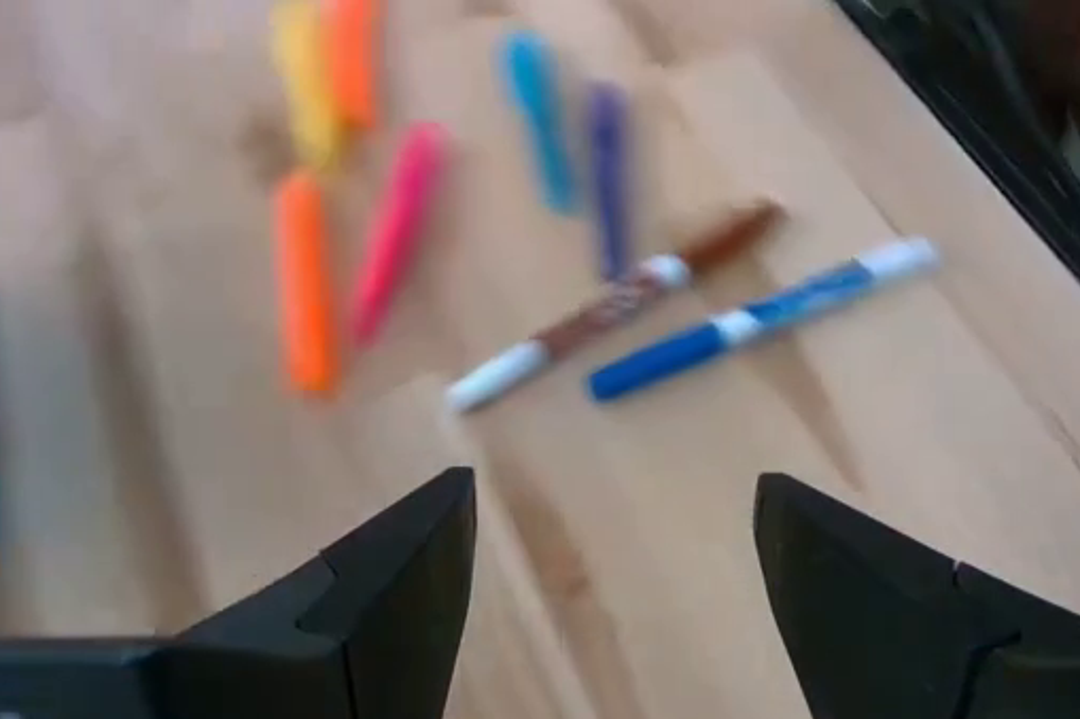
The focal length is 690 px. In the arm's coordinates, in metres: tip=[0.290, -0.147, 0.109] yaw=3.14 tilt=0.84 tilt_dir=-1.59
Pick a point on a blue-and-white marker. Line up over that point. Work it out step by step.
Blue-and-white marker: pixel (894, 261)
Going straight down, the gripper lands at: (595, 622)
Offset right in the image ≈ 0.113 m
Offset up in the image ≈ 0.125 m
Image right, in the arm's axes = (cos(yaw), sin(yaw)) = (cos(3.14), sin(3.14)) = (-1.000, 0.002)
Image up, in the arm's axes = (-sin(yaw), cos(yaw)) = (-0.002, -1.000)
Move = offset right * image right + offset up * image up = 0.113 * (-1.000, 0.002) + 0.125 * (-0.002, -1.000) = (-0.113, -0.125) m
Target = tip + move = (0.290, -0.147) + (-0.113, -0.125) = (0.177, -0.272) m
Distance to move = sqrt((-0.113)^2 + (-0.125)^2) = 0.169 m
Lined up before moving (within 0.02 m)? 0.169 >= 0.02, so no
